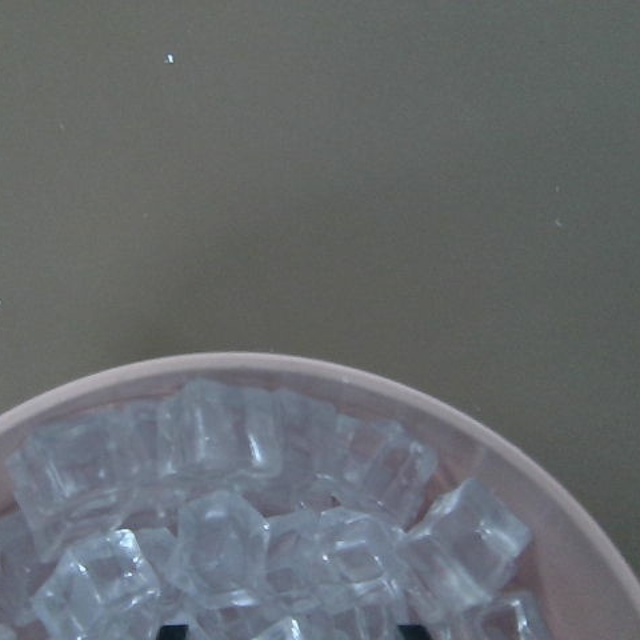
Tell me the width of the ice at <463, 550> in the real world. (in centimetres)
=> 2.4 cm.
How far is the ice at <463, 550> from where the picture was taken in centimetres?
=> 15.4 cm.
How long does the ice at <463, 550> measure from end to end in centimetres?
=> 3.3 cm.
